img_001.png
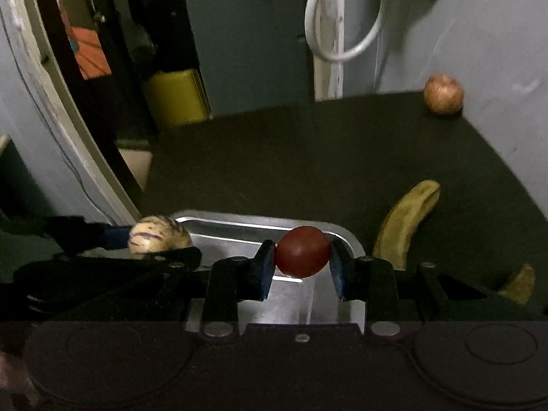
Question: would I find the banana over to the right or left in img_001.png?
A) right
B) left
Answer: A

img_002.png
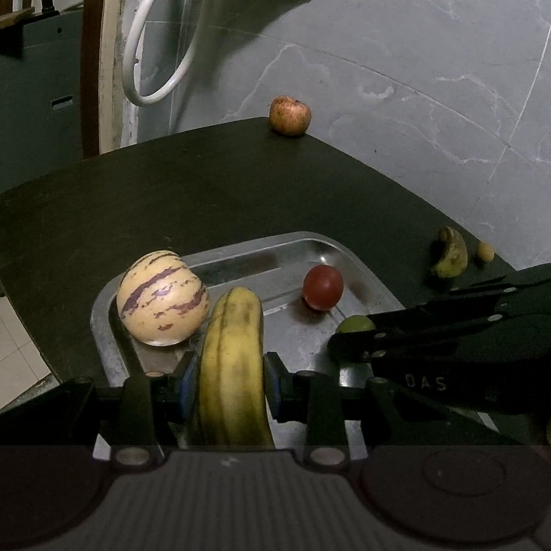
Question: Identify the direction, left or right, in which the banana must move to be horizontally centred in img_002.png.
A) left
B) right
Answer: A

